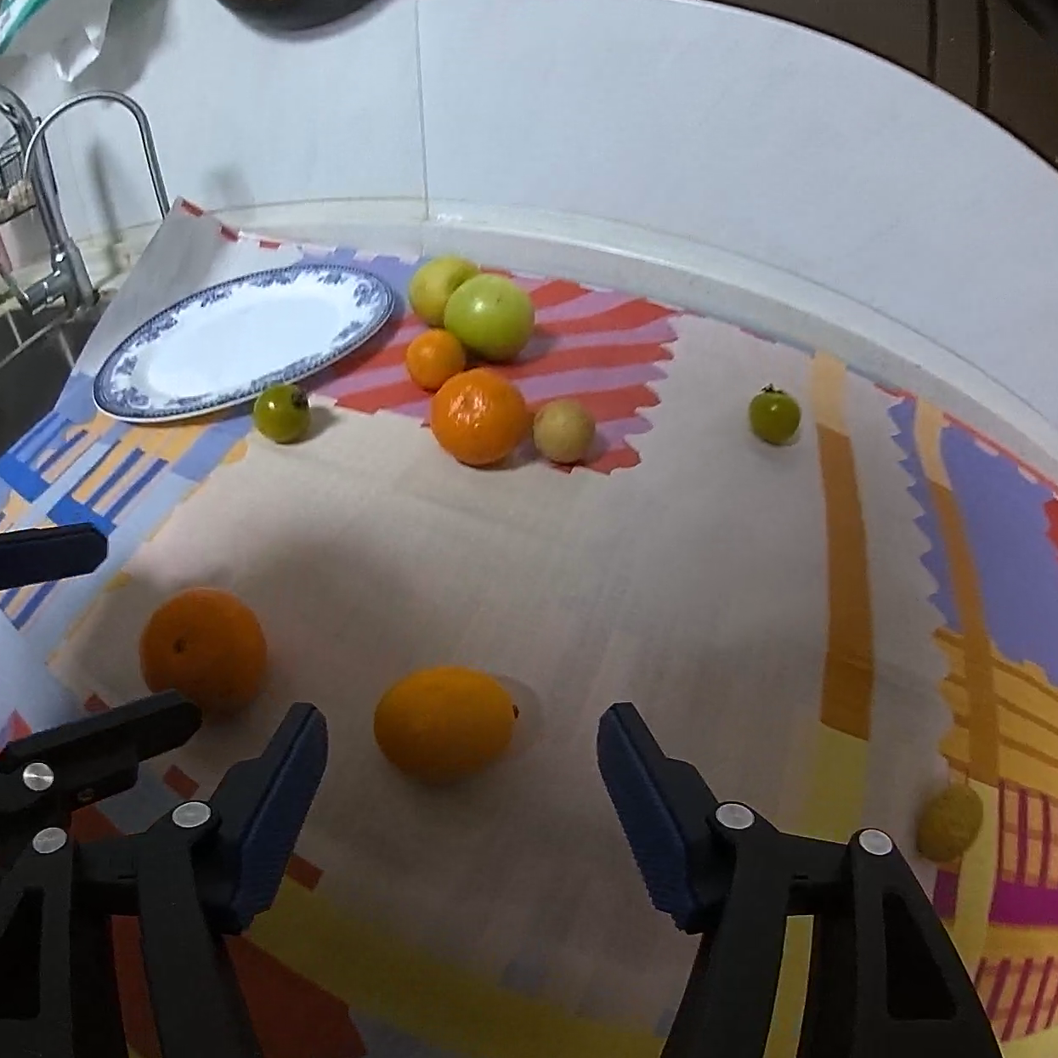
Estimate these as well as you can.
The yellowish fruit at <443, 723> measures 37 mm across.
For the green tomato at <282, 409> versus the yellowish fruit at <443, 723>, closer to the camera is the yellowish fruit.
